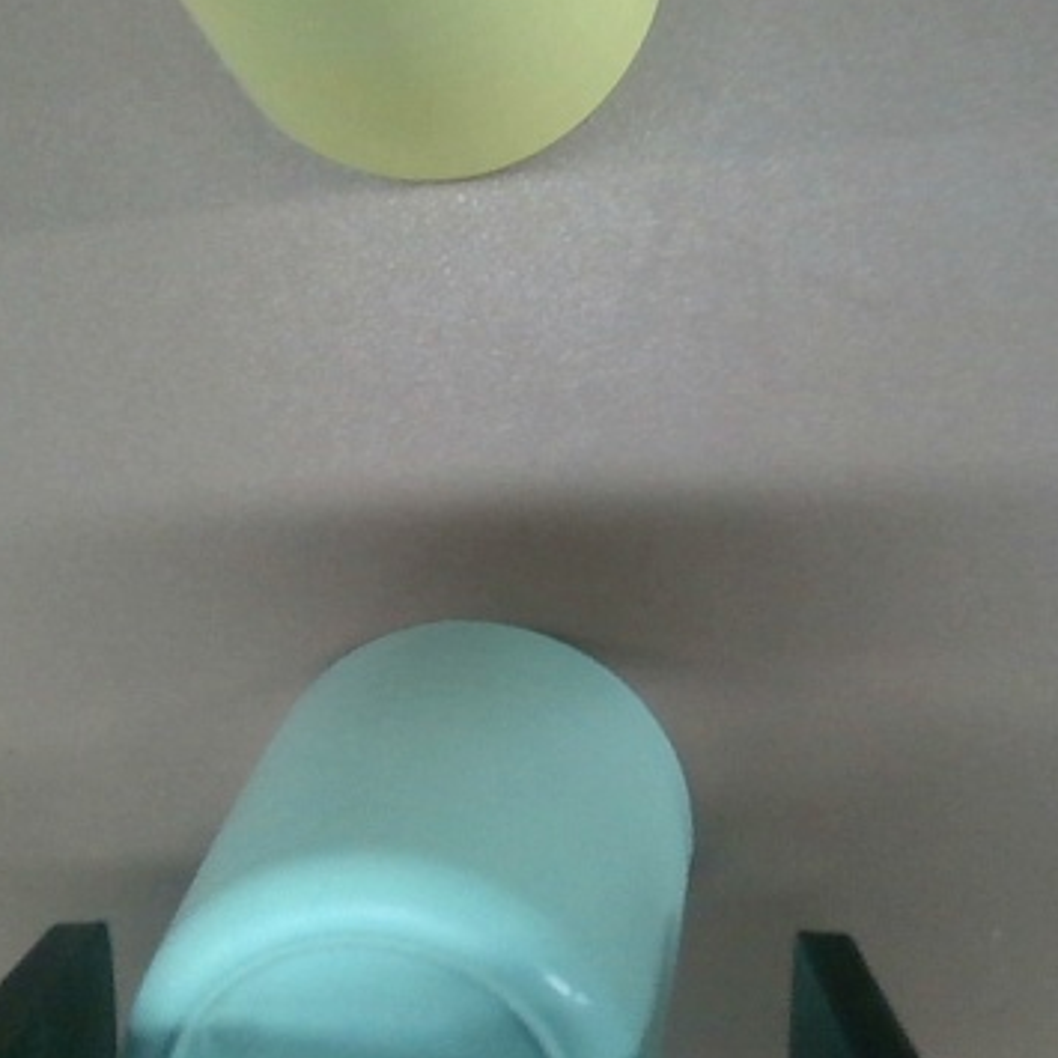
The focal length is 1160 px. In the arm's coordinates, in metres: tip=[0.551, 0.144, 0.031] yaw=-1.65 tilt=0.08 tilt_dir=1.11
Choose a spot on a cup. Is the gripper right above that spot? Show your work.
Cup: at (430, 955)
Going straight down, the gripper lands at: (465, 960)
Error right in the picture ≈ 0.003 m
Error up in the picture ≈ 0.023 m
Picture right, in the arm's axes = (cos(yaw), sin(yaw)) = (cos(-1.65), sin(-1.65)) = (-0.079, -0.997)
Picture up, in the arm's axes = (-sin(yaw), cos(yaw)) = (0.997, -0.079)
Move = error right · picture right + error up · picture up = 0.003 · (-0.079, -0.997) + 0.023 · (0.997, -0.079) = (0.023, -0.005) m
Target = tip + move = (0.551, 0.144) + (0.023, -0.005) = (0.574, 0.139) m
Length of the move = √(0.023² + (-0.005)²) = 0.024 m
Lined up (within 0.02 m)? 0.024 ≥ 0.02, so no
